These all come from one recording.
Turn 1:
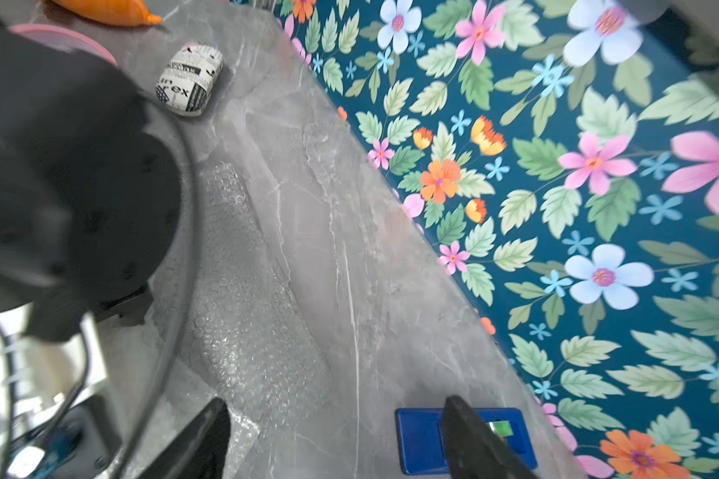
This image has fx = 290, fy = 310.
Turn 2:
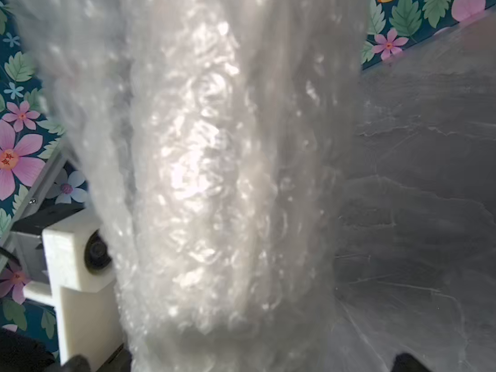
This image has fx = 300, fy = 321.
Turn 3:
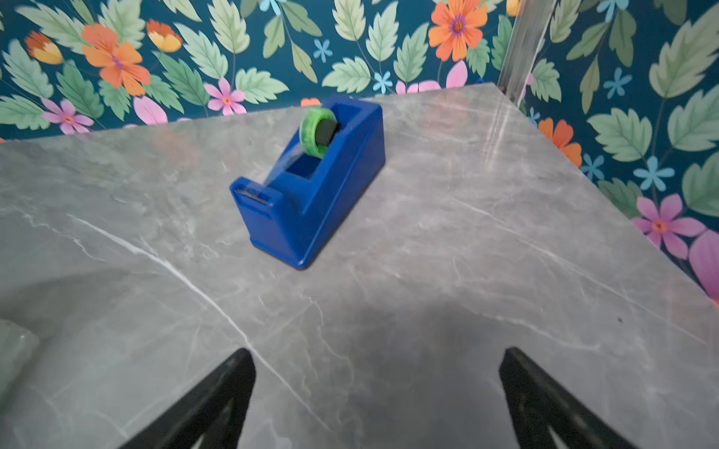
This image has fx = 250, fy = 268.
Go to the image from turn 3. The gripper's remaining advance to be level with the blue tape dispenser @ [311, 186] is 12.7 centimeters.
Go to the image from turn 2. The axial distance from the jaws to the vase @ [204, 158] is 0.6 centimeters.
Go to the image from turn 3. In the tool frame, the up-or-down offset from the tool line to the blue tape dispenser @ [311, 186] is 2.0 centimeters up.
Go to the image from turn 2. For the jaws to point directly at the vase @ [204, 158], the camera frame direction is up.
